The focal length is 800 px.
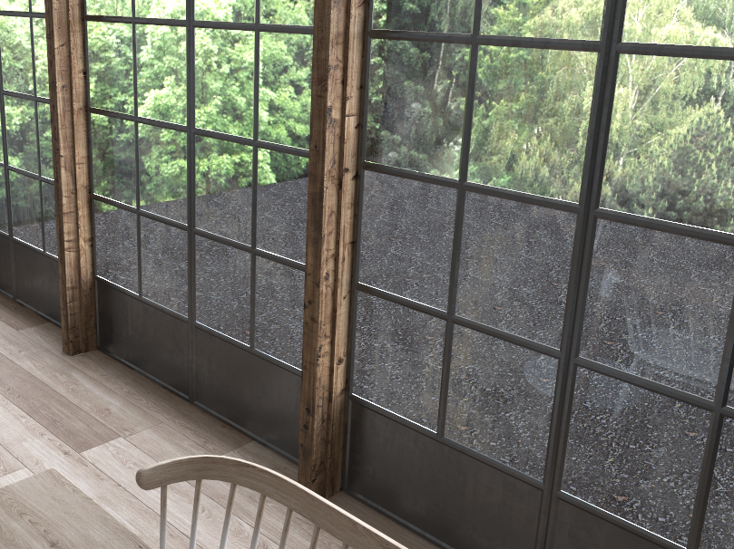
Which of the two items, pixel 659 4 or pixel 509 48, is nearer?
pixel 659 4

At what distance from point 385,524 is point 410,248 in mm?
1028

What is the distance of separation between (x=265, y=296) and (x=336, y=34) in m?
1.13

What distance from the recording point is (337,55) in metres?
2.53

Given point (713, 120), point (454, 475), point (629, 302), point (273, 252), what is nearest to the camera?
point (713, 120)

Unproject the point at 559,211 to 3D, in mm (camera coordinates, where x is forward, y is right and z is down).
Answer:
(2265, 533, -177)

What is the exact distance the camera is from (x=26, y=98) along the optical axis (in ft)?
13.7

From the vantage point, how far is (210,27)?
308 cm

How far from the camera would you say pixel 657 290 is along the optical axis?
2132mm

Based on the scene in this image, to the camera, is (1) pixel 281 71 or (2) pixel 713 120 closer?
(2) pixel 713 120

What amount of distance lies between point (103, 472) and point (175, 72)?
64.9 inches

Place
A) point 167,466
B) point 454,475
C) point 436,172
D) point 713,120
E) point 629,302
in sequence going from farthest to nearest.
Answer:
1. point 454,475
2. point 436,172
3. point 629,302
4. point 713,120
5. point 167,466

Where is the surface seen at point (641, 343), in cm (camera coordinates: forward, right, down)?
(219, 73, 18)

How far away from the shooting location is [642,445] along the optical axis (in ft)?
7.39

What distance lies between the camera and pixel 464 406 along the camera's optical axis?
2.63m

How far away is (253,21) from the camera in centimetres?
291

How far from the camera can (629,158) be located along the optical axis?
6.91 ft

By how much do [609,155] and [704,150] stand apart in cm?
24

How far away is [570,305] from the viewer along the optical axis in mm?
2300

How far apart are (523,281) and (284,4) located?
130cm

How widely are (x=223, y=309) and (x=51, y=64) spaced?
57.8 inches

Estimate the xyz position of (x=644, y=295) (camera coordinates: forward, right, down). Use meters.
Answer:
(2.16, 0.72, 0.05)

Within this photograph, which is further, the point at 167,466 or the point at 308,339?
the point at 308,339
